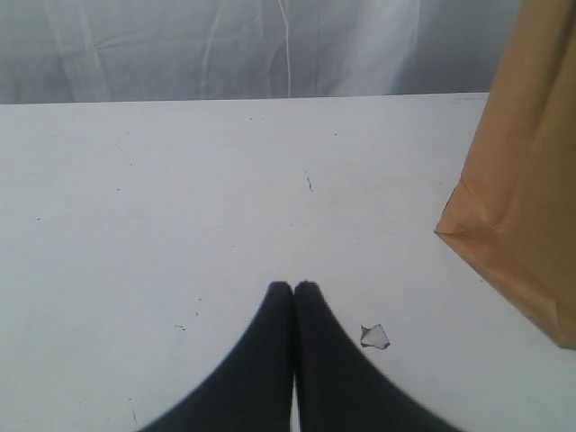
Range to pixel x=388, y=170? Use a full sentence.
The camera sees pixel x=388, y=170 at a depth of 52.5 centimetres.
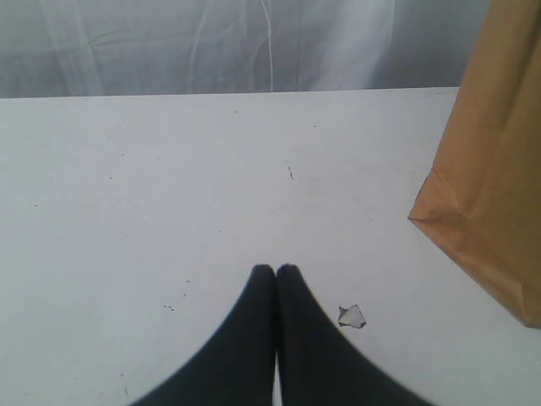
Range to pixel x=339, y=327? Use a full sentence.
The camera sees pixel x=339, y=327 at a depth of 30.8 centimetres.
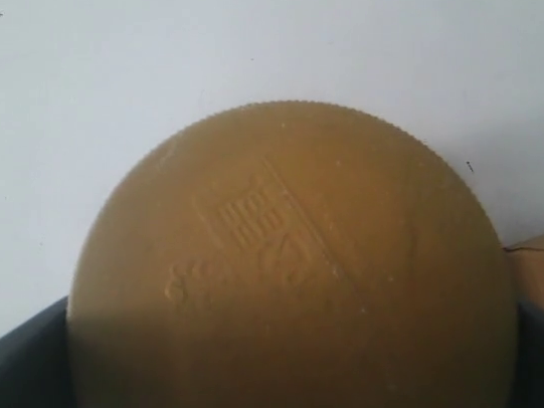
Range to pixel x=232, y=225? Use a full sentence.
The camera sees pixel x=232, y=225 at a depth of 8.5 centimetres.
